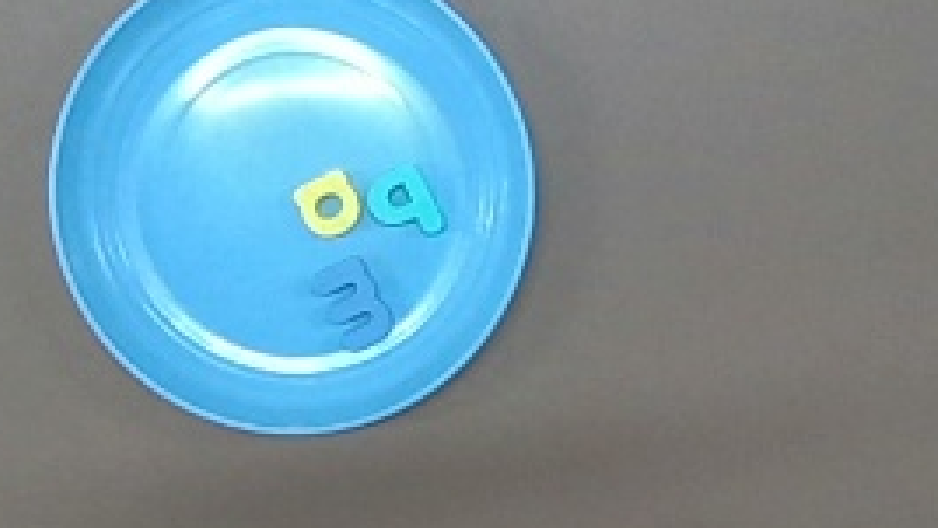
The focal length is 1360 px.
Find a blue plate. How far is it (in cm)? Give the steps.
Position in the image: (292, 187)
Edges: (50, 190), (533, 190)
Span in pixels = 533 - 50 = 483 px
True span ≈ 19.7 cm
Depth = focal length · true span / span in pixels = 1360 · 19.7 / 483 = 55.5 cm
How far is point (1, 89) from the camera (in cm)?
57.2
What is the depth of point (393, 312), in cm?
57.0
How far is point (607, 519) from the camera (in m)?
0.586
